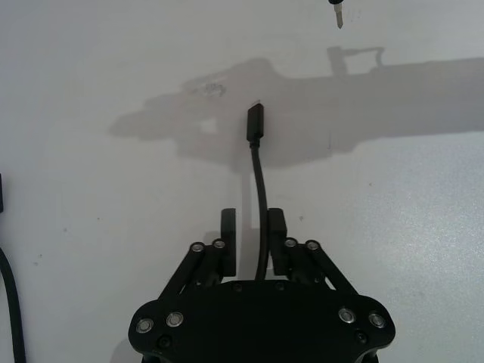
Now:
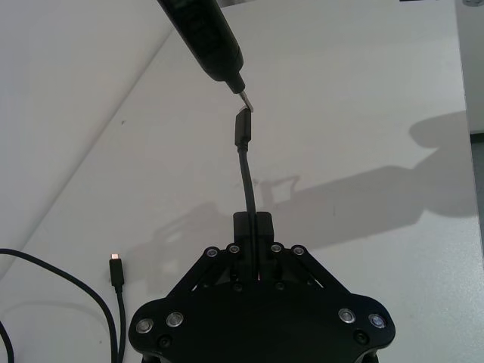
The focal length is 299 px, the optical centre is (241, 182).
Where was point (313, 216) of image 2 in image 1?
[303, 142]
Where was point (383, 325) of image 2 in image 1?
on the gripper
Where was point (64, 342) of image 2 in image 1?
out of view
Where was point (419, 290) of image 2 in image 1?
[433, 254]
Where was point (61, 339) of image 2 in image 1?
out of view
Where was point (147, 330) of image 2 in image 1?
on the gripper
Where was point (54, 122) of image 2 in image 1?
out of view
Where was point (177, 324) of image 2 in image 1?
on the gripper
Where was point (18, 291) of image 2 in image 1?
out of view
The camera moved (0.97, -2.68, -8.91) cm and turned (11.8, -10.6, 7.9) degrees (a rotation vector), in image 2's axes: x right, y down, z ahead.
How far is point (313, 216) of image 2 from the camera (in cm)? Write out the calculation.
Match in image 1: (303, 142)
Lens distortion: small
Without the rotation = (303, 142) rotated by (-11.8, 10.6, -7.9) degrees = (361, 191)
Shift in x = 361 - 313 = 48 px
Pixels from centre = 361 - 241 = 120 px
Depth = (focal length * move right - pixels from centre * move ahead) / shift = (299 * 0.97 - 120 * (-8.91)) / 48 = (290.03 - (-1069.2)) / 48 = 1359.23 / 48 = 28.3 cm
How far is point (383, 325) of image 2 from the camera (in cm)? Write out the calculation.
Match in image 1: it moves with the camera, so can't triangulate
Estimated depth ≈ 10.1 cm
